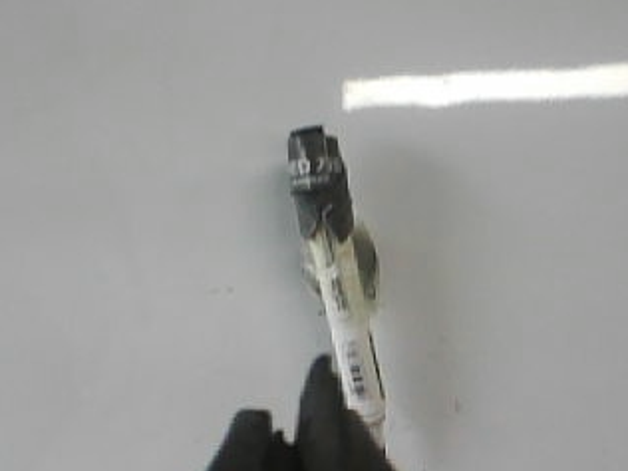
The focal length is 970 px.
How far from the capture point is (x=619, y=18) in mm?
380

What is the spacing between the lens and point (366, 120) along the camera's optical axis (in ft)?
1.252

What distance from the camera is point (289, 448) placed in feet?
0.375

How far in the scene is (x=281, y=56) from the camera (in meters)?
0.380

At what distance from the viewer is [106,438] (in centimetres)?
38.8

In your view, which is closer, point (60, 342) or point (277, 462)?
point (277, 462)

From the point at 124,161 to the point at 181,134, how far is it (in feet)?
0.082

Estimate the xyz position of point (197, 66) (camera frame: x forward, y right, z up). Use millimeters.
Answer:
(380, -45, 66)

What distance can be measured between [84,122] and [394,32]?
12.5 centimetres

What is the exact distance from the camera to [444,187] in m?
0.383

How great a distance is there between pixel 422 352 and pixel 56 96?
0.575 feet

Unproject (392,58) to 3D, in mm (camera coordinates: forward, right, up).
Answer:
(380, 30, 69)

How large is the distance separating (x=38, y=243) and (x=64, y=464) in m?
0.089

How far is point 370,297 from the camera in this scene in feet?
1.223

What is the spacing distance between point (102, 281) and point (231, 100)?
88 mm

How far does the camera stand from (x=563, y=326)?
38.7 centimetres

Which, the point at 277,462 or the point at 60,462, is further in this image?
the point at 60,462

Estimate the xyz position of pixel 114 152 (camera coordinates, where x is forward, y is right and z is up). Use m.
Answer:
(0.381, -0.078, 0.033)

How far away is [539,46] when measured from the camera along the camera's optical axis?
1.248 feet

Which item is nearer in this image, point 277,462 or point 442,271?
point 277,462

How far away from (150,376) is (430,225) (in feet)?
0.415
